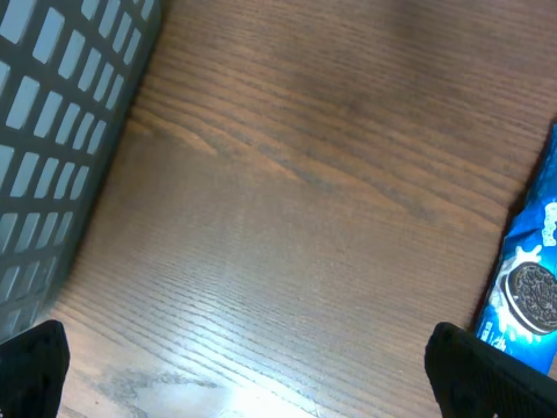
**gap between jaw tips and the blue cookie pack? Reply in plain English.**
Distance from the fingertips to the blue cookie pack: 26.7 centimetres.

